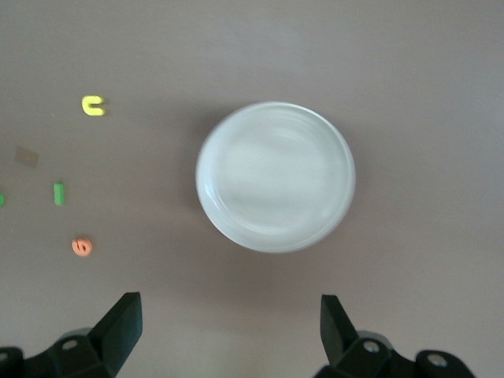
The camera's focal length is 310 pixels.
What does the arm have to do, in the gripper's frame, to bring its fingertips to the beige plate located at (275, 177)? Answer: 4.1 cm right, 4.8 cm up and 25.0 cm forward.
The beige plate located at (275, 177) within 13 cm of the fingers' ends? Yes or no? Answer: No.
